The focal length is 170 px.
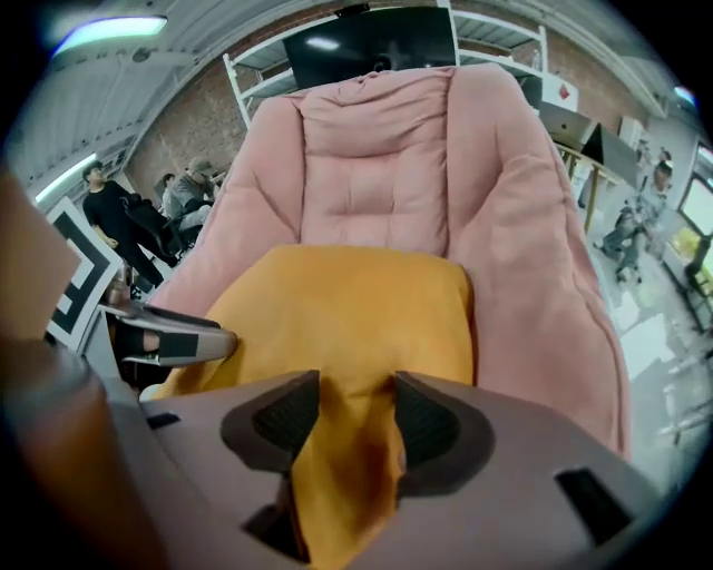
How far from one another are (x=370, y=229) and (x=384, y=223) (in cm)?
3.5

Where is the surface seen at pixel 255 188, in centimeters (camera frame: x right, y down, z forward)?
(-23.6, -22.5, 31.7)

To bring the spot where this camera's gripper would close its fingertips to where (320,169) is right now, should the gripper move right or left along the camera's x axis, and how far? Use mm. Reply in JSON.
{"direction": "left", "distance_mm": 87}

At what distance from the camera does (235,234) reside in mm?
283

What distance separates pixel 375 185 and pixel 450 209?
0.165 metres

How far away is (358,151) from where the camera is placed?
1.067ft

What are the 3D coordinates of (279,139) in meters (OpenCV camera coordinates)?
(-0.195, -0.360, 0.309)

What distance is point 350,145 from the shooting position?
31.9cm

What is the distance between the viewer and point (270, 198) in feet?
1.123

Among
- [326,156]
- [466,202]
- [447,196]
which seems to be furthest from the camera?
[326,156]

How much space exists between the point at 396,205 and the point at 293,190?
0.816 ft

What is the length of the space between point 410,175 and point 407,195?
0.143 ft

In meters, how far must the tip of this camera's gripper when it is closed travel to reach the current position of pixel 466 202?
0.309

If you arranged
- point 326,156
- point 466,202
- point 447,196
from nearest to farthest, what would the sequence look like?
point 466,202
point 447,196
point 326,156

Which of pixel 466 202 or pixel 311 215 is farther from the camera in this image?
pixel 311 215

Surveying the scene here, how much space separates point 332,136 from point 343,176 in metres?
0.107

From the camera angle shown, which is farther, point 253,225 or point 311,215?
point 311,215

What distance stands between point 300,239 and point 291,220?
0.171ft

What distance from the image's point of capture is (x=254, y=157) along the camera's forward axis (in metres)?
0.295

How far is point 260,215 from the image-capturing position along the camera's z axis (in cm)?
32.6

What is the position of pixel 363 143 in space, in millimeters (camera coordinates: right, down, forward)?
(10, -322, 309)

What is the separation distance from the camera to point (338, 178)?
35.1 cm

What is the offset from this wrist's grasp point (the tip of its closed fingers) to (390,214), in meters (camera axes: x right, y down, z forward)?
(0.075, -0.210, 0.238)

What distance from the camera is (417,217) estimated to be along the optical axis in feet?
1.033

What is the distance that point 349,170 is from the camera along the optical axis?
1.123 feet

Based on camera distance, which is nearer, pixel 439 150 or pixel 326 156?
pixel 439 150
